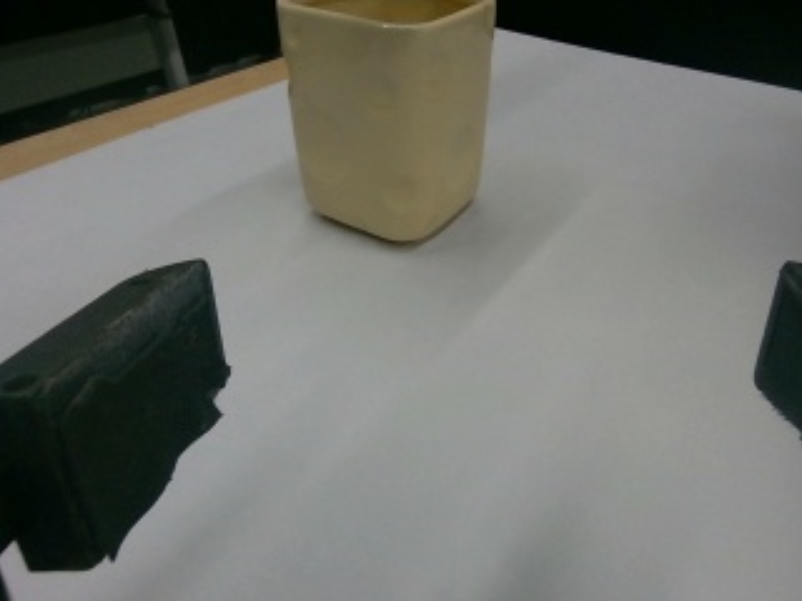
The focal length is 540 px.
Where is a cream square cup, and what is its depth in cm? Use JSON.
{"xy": [387, 56], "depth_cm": 22.3}
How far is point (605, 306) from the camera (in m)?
0.258
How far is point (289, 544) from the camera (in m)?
0.164
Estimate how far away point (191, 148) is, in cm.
37.0
